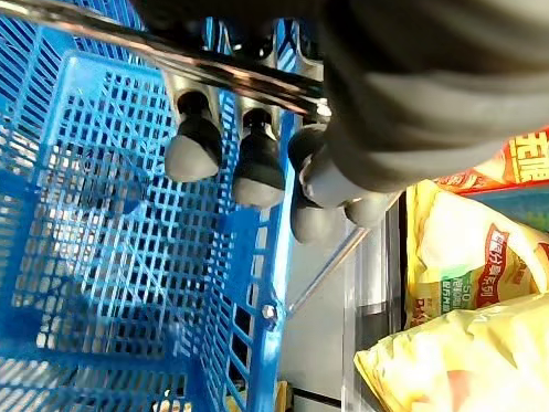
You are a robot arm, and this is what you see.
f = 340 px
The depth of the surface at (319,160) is 9 cm.
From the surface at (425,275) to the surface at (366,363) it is 16 cm.
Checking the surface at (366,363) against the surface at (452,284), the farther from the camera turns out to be the surface at (452,284).
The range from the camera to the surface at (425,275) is 41 cm.
